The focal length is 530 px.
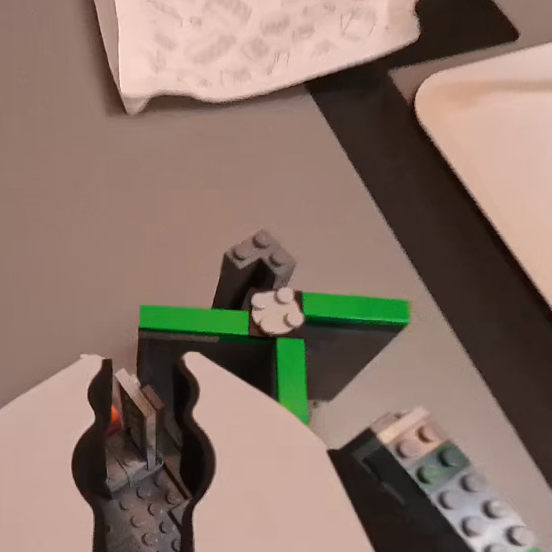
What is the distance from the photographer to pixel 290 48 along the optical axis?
1.063 feet

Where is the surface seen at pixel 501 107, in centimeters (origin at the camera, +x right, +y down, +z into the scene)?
(10.9, -8.0, 34.8)

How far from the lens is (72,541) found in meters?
0.065

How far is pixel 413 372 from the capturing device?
0.249m

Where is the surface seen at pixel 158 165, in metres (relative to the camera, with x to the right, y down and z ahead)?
(-0.064, -0.053, 0.283)

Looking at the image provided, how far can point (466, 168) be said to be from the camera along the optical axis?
318 mm

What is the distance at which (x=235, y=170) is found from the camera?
29.2cm

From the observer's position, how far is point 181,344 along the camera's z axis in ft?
0.518

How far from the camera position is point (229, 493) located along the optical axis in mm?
80

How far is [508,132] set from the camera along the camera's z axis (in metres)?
0.339

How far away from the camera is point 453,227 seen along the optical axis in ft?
0.985
